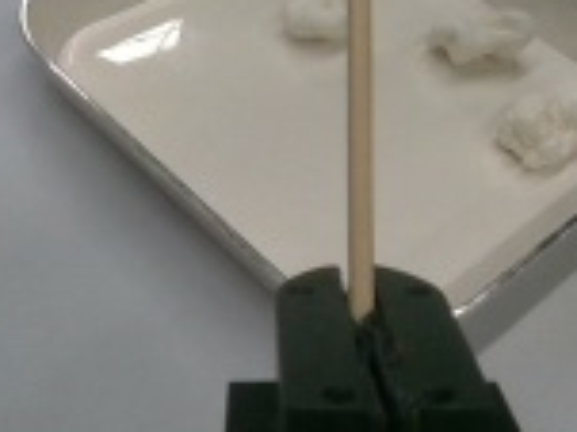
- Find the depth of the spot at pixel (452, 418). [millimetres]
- 73 millimetres
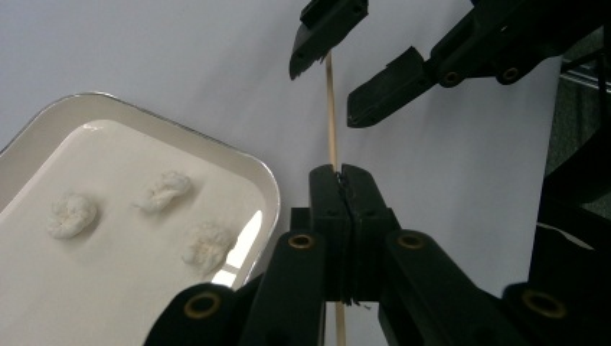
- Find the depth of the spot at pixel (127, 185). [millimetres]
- 175 millimetres
